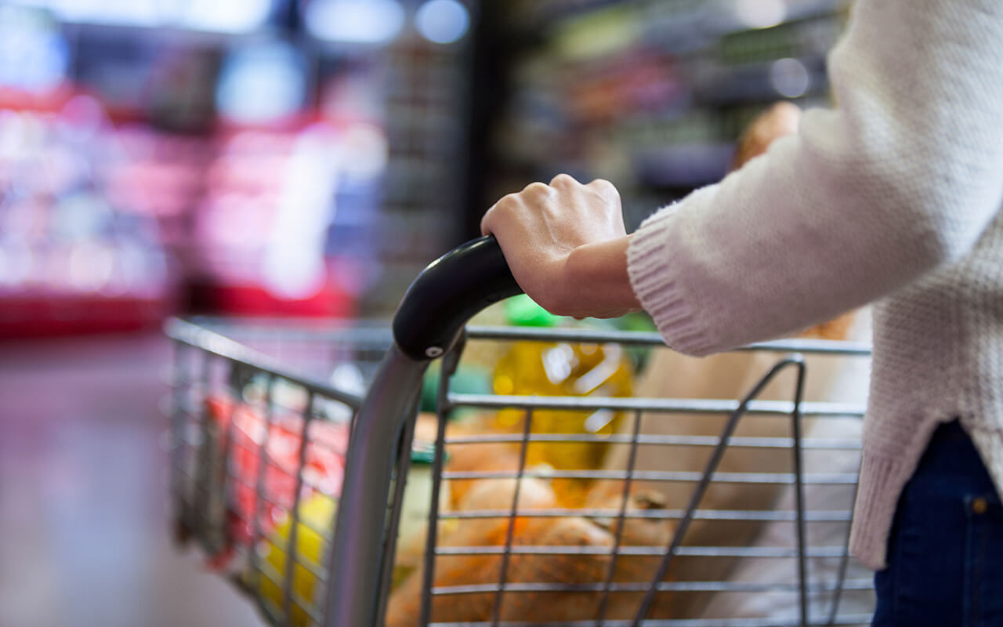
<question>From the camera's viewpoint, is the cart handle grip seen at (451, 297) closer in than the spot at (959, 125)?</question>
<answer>no</answer>
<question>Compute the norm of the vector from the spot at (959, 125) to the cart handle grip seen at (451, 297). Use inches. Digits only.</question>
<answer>14.3</answer>
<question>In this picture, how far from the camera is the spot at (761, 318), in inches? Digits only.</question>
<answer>34.4</answer>
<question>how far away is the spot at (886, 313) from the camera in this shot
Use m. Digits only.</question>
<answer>0.965</answer>
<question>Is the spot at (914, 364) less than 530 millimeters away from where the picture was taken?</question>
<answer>no</answer>
